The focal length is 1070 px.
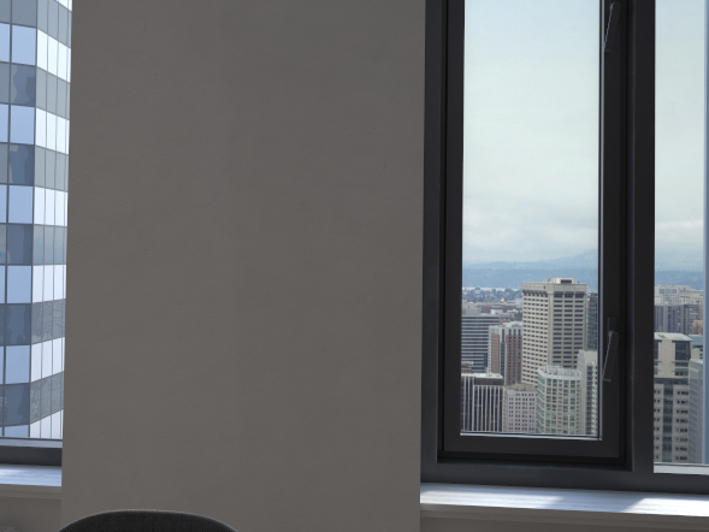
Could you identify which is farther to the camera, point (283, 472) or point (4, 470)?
point (4, 470)

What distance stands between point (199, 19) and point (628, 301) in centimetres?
152

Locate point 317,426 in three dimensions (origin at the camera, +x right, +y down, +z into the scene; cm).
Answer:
(-10, 44, 294)

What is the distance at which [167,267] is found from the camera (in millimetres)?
2956

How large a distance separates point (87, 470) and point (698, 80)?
2164mm

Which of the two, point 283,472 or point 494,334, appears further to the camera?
point 494,334

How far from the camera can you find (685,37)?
3350mm

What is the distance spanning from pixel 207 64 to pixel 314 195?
478 mm

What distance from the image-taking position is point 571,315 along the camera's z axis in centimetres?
337

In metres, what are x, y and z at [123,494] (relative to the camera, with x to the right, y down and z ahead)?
(-0.65, 0.64, 2.97)

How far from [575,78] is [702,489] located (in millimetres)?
1274

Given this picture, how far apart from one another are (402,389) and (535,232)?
76 cm

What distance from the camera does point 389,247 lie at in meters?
2.93

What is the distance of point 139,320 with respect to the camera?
2960 mm

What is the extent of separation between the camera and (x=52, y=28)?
11.3 feet

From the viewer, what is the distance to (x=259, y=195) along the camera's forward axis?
294 centimetres

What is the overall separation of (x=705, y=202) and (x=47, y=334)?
83.2 inches

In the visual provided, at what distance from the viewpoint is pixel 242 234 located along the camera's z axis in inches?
116

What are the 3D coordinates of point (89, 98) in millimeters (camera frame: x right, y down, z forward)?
(-751, -477, 2965)

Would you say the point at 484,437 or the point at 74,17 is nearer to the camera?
the point at 74,17

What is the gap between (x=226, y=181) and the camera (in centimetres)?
295
